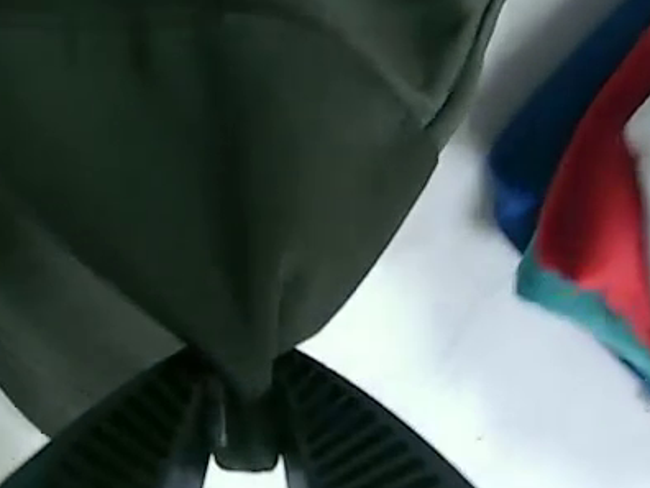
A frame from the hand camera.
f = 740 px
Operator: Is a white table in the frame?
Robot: yes
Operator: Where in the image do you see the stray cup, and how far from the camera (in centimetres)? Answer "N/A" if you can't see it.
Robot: N/A
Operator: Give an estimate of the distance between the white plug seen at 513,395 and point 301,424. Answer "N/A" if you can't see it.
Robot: N/A
